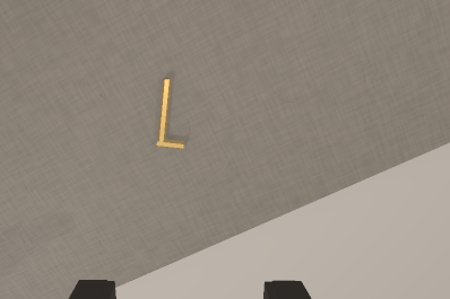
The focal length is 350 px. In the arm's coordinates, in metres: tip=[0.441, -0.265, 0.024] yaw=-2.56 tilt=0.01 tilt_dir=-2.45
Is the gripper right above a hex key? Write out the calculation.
Hex key: at (165, 116)
Going straight down, the gripper lands at: (187, 164)
Gap right in the image ≈ -0.012 m
Gap up in the image ≈ 0.031 m
Image right, in the arm's axes = (cos(yaw), sin(yaw)) = (cos(-2.56), sin(-2.56)) = (-0.836, -0.549)
Image up, in the arm's axes = (-sin(yaw), cos(yaw)) = (0.549, -0.836)
Move = gap right × image right + gap up × image up = -0.012 × (-0.836, -0.549) + 0.031 × (0.549, -0.836) = (0.027, -0.019) m
New position = tip + move = (0.441, -0.265) + (0.027, -0.019) = (0.468, -0.284) m
Distance to move = √(0.027² + (-0.019)²) = 0.033 m
Lined up (within 0.02 m)? 0.033 ≥ 0.02, so no
